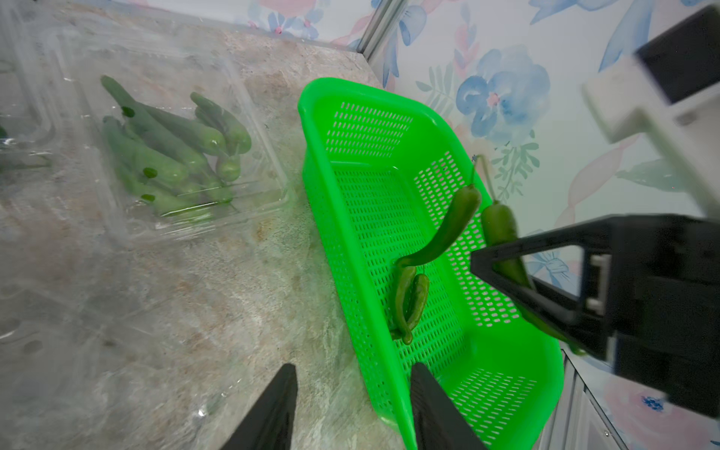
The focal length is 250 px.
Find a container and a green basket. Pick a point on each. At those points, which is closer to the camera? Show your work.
Container: pixel (161, 71), depth ≈ 27.9 cm
Green basket: pixel (388, 164), depth ≈ 42.2 cm
Comparison: 27.9 < 42.2
Closer to the camera: container
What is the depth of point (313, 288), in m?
0.271
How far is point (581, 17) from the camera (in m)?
0.356
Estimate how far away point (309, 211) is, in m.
0.307
